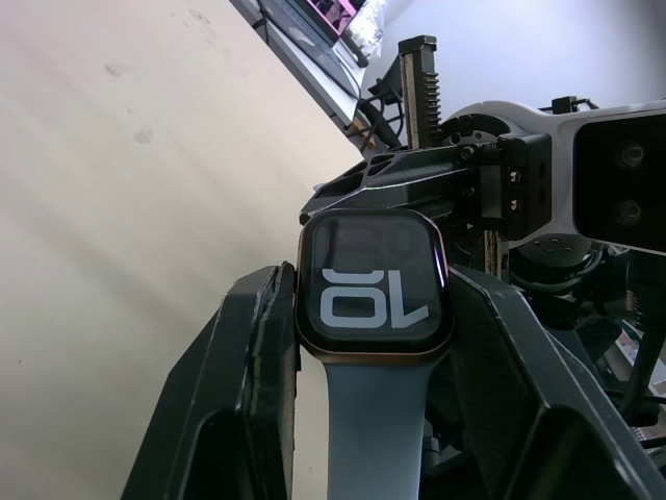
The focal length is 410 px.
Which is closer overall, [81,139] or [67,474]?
[67,474]

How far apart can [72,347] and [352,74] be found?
0.92m

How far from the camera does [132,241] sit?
0.17 meters

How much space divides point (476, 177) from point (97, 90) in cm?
19.0

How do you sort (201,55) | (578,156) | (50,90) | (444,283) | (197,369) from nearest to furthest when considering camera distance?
(197,369), (444,283), (578,156), (50,90), (201,55)

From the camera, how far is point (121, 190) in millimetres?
181

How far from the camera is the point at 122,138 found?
0.20 metres

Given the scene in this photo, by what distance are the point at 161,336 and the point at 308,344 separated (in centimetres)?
9.3

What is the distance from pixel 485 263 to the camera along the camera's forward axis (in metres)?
0.15

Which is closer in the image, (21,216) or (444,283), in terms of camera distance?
(444,283)

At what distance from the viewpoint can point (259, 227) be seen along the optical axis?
0.24 meters

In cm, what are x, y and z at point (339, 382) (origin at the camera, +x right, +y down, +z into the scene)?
(0.2, 2.8, 8.6)

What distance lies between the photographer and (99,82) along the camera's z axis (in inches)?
8.32

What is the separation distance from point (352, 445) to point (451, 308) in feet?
0.12

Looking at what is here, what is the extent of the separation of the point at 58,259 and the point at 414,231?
123 millimetres

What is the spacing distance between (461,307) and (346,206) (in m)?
0.04

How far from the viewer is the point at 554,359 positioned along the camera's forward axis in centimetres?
6.2

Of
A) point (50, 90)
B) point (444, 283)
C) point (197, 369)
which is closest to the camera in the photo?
point (197, 369)

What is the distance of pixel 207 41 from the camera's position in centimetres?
34.7

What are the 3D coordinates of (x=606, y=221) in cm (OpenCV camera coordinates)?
(9.1, -0.9, 13.4)

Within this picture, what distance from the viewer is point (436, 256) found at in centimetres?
9.5

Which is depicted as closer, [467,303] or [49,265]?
[467,303]

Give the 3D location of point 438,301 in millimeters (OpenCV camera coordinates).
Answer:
(22, 11, 86)
